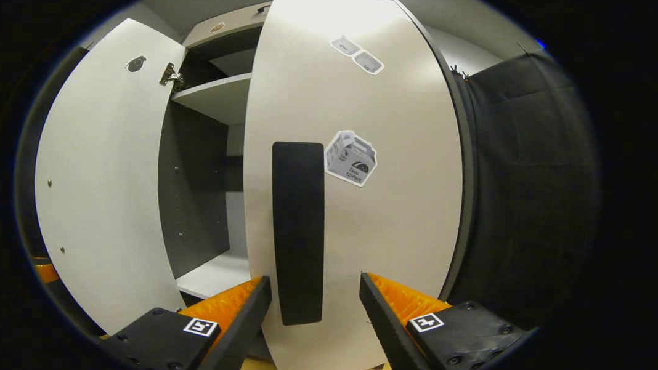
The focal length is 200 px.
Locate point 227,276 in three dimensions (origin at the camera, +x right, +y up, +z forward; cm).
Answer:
(-22.6, -23.6, 36.0)

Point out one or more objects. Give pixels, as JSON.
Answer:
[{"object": "box-shaped sticker", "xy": [352, 158]}]

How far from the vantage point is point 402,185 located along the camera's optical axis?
0.634ft

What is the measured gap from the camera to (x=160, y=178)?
0.273 m

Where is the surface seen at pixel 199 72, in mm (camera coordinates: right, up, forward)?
(-317, 333, 342)

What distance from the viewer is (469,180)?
21.0cm

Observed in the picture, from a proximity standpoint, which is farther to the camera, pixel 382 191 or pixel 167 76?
pixel 167 76

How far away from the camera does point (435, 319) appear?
61mm

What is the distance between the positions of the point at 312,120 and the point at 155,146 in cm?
30.9

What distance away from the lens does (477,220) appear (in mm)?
804

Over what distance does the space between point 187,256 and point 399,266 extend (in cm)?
43.1

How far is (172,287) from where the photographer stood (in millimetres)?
248

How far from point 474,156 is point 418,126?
95.3 cm

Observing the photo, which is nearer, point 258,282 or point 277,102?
point 258,282

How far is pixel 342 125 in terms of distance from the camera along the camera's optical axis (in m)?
0.179

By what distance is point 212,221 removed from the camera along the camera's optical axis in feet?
1.511

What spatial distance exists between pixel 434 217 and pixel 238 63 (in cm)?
61.7
